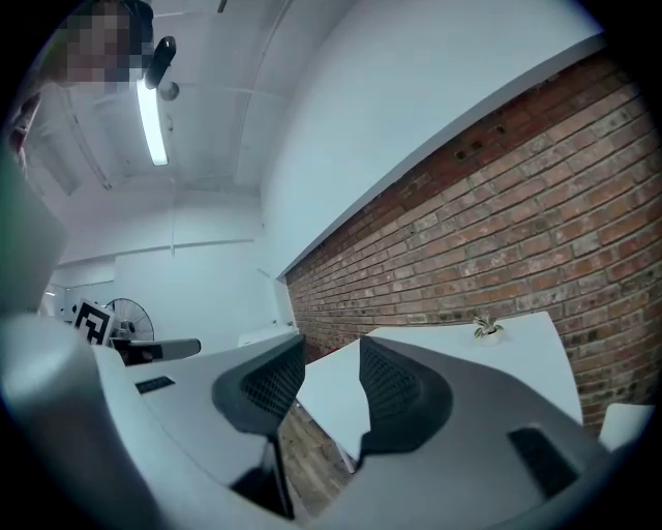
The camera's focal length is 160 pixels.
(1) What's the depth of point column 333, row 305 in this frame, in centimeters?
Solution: Approx. 126.3 centimeters
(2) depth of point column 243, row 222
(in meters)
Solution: Approx. 2.291 meters
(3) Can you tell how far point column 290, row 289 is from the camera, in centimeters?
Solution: Approx. 215.3 centimeters
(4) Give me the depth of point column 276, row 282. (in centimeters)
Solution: Approx. 220.8 centimeters
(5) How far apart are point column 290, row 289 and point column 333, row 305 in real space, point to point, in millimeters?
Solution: Approx. 1080 millimeters
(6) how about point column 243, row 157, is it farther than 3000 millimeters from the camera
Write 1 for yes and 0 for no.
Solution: 0
